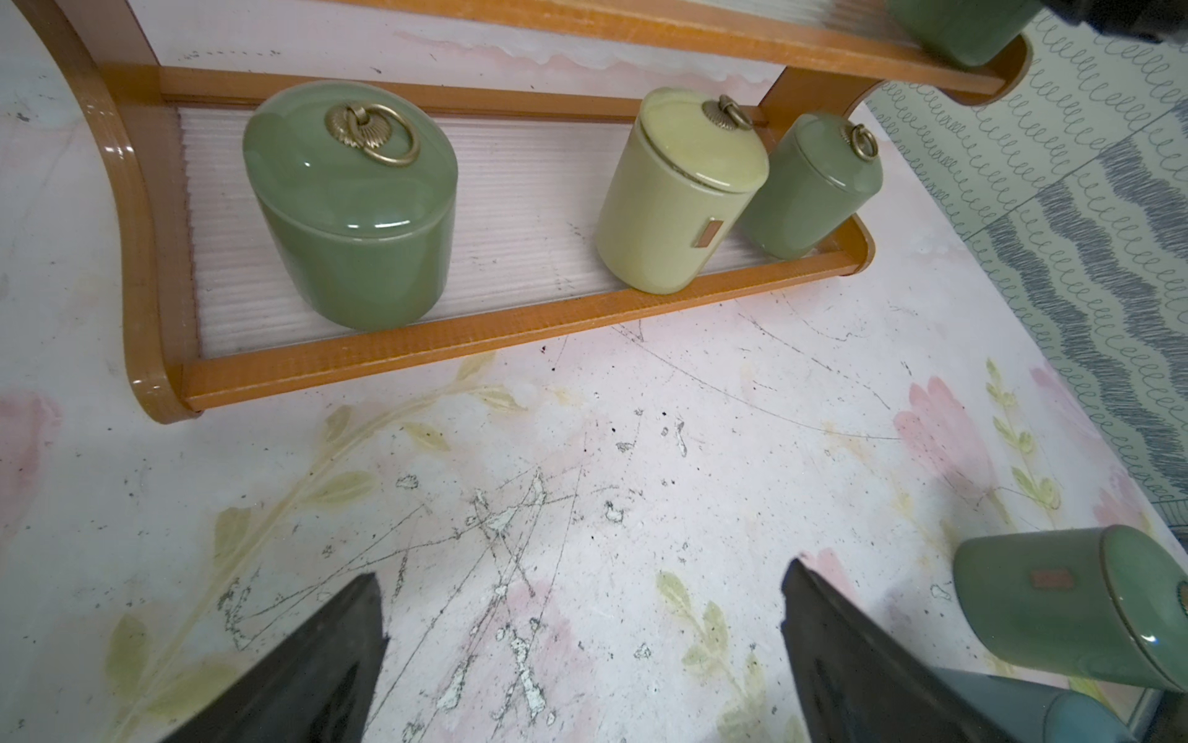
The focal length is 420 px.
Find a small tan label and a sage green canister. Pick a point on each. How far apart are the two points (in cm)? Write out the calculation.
Small tan label: at (1054, 579), depth ≈ 25.6 cm
Sage green canister: at (348, 158), depth ≈ 14.8 cm
Offset in the image plane ≈ 42.0 cm
Depth offset = 25.6 - 14.8 = 10.8 cm
Total distance = √(offset in the image plane² + depth offset²) = √(42.0² + 10.8²) = 43.4 cm
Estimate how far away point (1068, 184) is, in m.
0.492
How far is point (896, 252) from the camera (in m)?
0.456
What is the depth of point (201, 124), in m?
0.239
